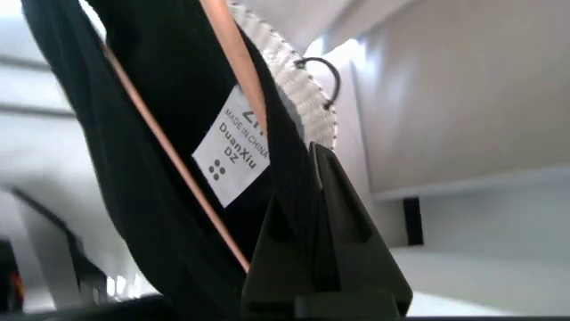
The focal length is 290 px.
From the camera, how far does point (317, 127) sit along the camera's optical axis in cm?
84.5

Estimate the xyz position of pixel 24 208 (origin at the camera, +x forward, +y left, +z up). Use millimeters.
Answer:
(598, 539, -99)

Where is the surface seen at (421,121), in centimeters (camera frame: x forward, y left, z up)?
(116.2, -56.1, 15.7)

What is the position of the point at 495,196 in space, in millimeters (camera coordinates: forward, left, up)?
(978, -727, -122)

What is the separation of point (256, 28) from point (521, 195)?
0.962 meters

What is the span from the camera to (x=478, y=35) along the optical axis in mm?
988

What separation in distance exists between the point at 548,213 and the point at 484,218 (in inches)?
7.05

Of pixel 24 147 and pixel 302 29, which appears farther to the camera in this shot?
pixel 302 29

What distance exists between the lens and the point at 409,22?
1.209 meters

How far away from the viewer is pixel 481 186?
0.980 metres

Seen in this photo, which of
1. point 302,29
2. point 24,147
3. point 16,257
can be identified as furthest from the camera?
point 302,29

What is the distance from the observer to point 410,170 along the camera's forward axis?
3.938ft

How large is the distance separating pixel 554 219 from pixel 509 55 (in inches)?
20.44

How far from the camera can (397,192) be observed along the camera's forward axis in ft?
4.037

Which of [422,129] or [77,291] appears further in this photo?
[422,129]

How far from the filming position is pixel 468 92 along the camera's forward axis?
1.014 m

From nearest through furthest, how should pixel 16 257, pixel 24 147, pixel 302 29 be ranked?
pixel 16 257
pixel 24 147
pixel 302 29

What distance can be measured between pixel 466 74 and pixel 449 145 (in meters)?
0.258

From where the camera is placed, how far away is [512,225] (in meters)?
0.936

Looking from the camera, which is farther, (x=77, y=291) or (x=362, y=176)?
(x=362, y=176)

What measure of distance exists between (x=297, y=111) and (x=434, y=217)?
0.732m

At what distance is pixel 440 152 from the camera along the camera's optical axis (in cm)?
109.5

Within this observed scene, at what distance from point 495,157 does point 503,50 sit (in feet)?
1.136
